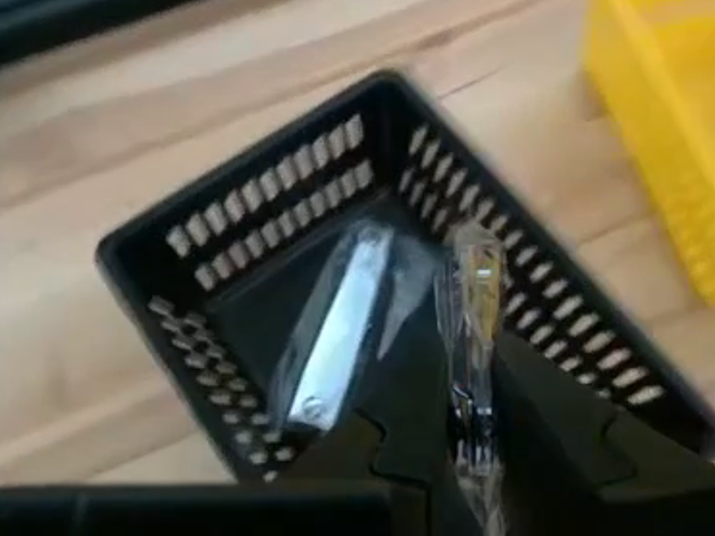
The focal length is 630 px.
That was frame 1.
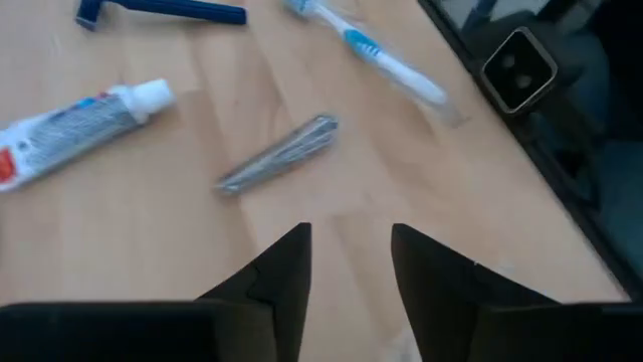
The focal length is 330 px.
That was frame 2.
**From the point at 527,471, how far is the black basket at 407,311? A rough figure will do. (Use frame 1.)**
around 15 centimeters

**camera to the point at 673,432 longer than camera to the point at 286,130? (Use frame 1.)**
no

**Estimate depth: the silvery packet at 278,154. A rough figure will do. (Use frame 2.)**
around 20 centimeters

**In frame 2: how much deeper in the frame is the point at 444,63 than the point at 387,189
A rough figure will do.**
around 5 centimeters

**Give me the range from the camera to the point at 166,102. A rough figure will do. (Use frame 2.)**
around 20 centimeters

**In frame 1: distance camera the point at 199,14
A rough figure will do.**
around 29 centimeters

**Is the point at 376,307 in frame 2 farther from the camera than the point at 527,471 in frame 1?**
yes

